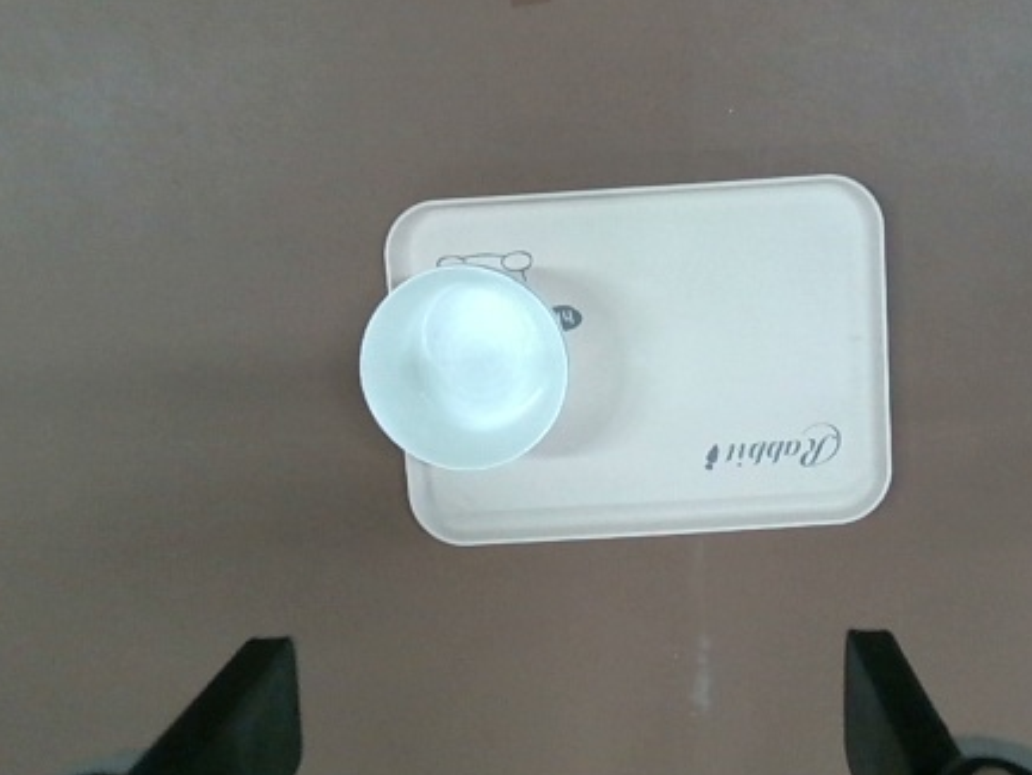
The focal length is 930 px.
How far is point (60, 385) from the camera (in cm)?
59.3
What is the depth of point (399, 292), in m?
0.529
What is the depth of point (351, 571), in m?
0.606
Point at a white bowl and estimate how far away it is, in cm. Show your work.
Position in the image: (465, 356)
Edges: (361, 368), (566, 368)
Size in pixels = 566 − 361 = 205 px
Physical size ≈ 11.8 cm
Distance = focal length × physical size / size in pixels = 930 × 11.8 / 205 = 53.5 cm
